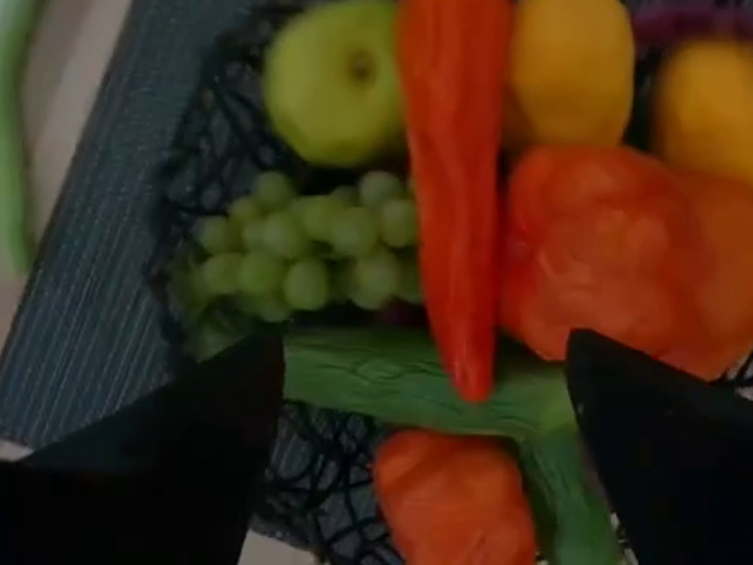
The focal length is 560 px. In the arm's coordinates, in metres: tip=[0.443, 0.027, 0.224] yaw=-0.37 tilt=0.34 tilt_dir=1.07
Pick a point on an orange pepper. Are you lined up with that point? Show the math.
Orange pepper: at (449, 480)
Spot straight below the gripper: (398, 309)
Error right in the image ≈ 0.019 m
Error up in the image ≈ -0.066 m
Image right, in the arm's axes = (cos(yaw), sin(yaw)) = (cos(-0.37), sin(-0.37)) = (0.932, -0.362)
Image up, in the arm's axes = (-sin(yaw), cos(yaw)) = (0.362, 0.932)
Move = error right * image right + error up * image up = 0.019 * (0.932, -0.362) + (-0.066) * (0.362, 0.932) = (-0.006, -0.068) m
New position = tip + move = (0.443, 0.027) + (-0.006, -0.068) = (0.437, -0.041) m
Distance to move = sqrt((-0.006)^2 + (-0.068)^2) = 0.068 m
Lined up (within 0.02 m)? 0.068 >= 0.02, so no
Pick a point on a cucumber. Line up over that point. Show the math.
Cucumber: at (361, 370)
Spot straight below the gripper: (398, 309)
Error right in the image ≈ -0.014 m
Error up in the image ≈ -0.026 m
Image right, in the arm's axes = (cos(yaw), sin(yaw)) = (cos(-0.37), sin(-0.37)) = (0.932, -0.362)
Image up, in the arm's axes = (-sin(yaw), cos(yaw)) = (0.362, 0.932)
Move = error right * image right + error up * image up = -0.014 * (0.932, -0.362) + (-0.026) * (0.362, 0.932) = (-0.022, -0.019) m
New position = tip + move = (0.443, 0.027) + (-0.022, -0.019) = (0.421, 0.008) m
Distance to move = sqrt((-0.022)^2 + (-0.019)^2) = 0.029 m
Lined up before moving (within 0.02 m)? 0.029 >= 0.02, so no
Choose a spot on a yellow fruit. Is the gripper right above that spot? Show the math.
Yellow fruit: at (717, 118)
Spot straight below the gripper: (398, 309)
Error right in the image ≈ 0.130 m
Error up in the image ≈ 0.074 m
Image right, in the arm's axes = (cos(yaw), sin(yaw)) = (cos(-0.37), sin(-0.37)) = (0.932, -0.362)
Image up, in the arm's axes = (-sin(yaw), cos(yaw)) = (0.362, 0.932)
Move = error right * image right + error up * image up = 0.130 * (0.932, -0.362) + 0.074 * (0.362, 0.932) = (0.148, 0.022) m
New position = tip + move = (0.443, 0.027) + (0.148, 0.022) = (0.591, 0.049) m
Distance to move = sqrt(0.148^2 + 0.022^2) = 0.150 m
Lined up (within 0.02 m)? 0.150 >= 0.02, so no
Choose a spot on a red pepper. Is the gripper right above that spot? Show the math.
Red pepper: at (456, 2)
Spot straight below the gripper: (398, 309)
Error right in the image ≈ 0.020 m
Error up in the image ≈ 0.109 m
Image right, in the arm's axes = (cos(yaw), sin(yaw)) = (cos(-0.37), sin(-0.37)) = (0.932, -0.362)
Image up, in the arm's axes = (-sin(yaw), cos(yaw)) = (0.362, 0.932)
Move = error right * image right + error up * image up = 0.020 * (0.932, -0.362) + 0.109 * (0.362, 0.932) = (0.058, 0.094) m
New position = tip + move = (0.443, 0.027) + (0.058, 0.094) = (0.501, 0.121) m
Distance to move = sqrt(0.058^2 + 0.094^2) = 0.110 m
Lined up (within 0.02 m)? 0.110 >= 0.02, so no
